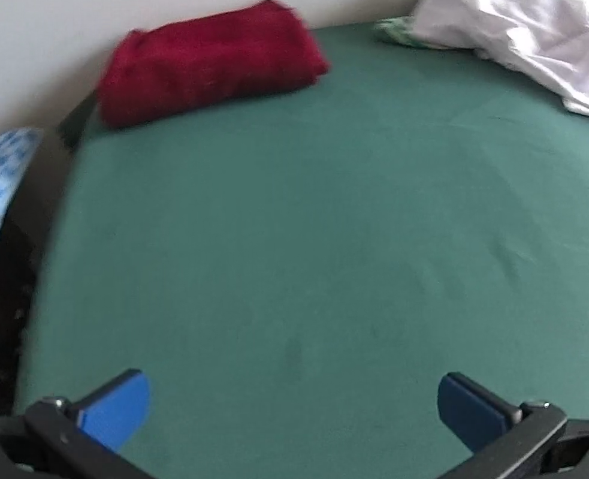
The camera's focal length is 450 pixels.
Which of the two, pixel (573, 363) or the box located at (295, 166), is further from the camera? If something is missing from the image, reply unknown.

unknown

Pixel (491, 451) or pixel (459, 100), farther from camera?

Pixel (459, 100)

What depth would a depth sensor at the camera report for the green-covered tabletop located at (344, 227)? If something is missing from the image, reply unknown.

About 328 mm

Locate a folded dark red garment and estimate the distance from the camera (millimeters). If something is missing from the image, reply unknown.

(212, 57), 445 mm

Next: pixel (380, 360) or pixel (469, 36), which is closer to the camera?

Pixel (380, 360)

